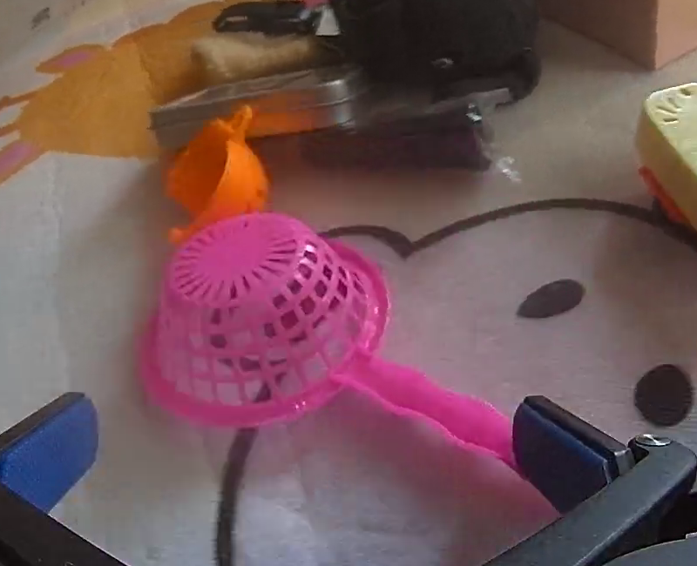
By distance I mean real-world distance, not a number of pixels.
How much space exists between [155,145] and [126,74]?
101mm

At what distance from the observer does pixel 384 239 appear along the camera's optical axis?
0.766ft

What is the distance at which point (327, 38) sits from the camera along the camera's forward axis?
0.32m

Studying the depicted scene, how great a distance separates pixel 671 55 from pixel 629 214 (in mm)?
106

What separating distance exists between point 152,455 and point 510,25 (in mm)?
213

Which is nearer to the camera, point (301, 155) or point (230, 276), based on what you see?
point (230, 276)

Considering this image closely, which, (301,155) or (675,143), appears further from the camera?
(301,155)

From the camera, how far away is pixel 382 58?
26.1 cm

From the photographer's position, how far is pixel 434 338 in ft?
0.66

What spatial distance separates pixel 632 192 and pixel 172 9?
1.195ft

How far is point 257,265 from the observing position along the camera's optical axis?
0.18 metres

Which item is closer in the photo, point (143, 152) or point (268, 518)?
point (268, 518)

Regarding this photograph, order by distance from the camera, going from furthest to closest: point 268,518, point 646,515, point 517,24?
point 517,24 → point 268,518 → point 646,515

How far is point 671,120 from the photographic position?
0.19m

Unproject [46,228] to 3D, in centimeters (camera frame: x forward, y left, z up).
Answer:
(27.5, 13.7, 2.4)

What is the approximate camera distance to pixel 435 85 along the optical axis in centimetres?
26.2

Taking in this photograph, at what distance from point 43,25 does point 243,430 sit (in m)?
0.57

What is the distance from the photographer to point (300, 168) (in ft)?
0.88

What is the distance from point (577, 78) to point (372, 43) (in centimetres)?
9.5

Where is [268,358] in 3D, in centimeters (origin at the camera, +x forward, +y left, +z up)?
(17.7, 2.2, -2.1)

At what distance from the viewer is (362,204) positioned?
24.9 cm

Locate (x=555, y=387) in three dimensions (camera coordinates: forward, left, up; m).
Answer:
(0.178, -0.059, -0.030)

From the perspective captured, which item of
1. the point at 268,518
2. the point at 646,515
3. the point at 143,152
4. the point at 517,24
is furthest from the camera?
the point at 143,152
